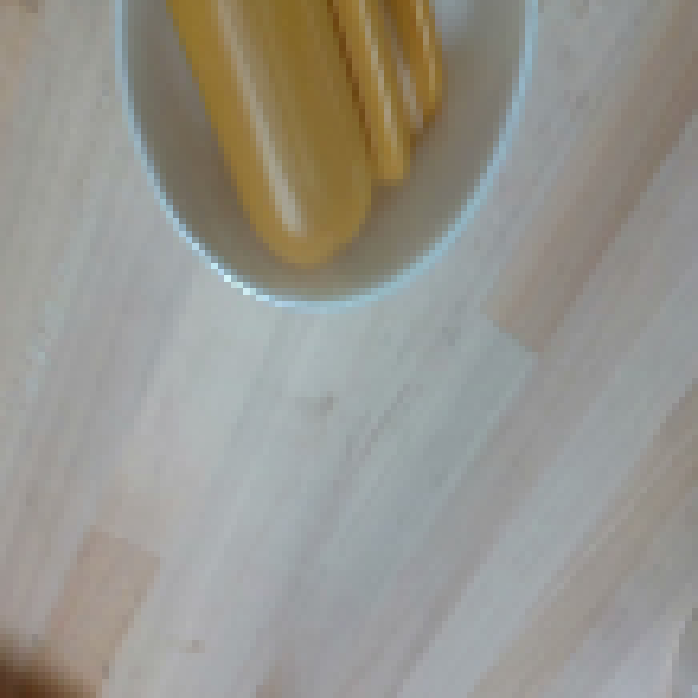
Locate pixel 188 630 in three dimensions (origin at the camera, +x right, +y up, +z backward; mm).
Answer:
(-71, -94, -354)

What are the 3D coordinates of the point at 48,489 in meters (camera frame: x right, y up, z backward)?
(-0.119, -0.042, -0.315)

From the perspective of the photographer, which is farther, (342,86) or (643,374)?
(643,374)

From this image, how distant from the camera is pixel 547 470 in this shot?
33.2 centimetres

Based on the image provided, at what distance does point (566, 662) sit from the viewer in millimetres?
384

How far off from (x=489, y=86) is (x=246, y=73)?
0.232ft

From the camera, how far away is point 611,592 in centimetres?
36.5

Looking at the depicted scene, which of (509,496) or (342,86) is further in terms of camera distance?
(509,496)

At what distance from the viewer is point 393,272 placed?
9.17 inches

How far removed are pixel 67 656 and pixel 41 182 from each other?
0.563 feet

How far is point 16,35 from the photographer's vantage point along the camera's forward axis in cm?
24.3

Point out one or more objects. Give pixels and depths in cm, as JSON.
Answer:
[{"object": "hot dogs", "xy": [284, 99], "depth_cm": 21.8}, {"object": "bowl", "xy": [176, 176], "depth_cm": 22.4}]

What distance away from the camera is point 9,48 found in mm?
244

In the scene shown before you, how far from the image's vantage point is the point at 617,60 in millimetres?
262

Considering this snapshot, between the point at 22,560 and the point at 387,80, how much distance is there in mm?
216

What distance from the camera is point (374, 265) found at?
236 millimetres

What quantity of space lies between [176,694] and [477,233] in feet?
0.71
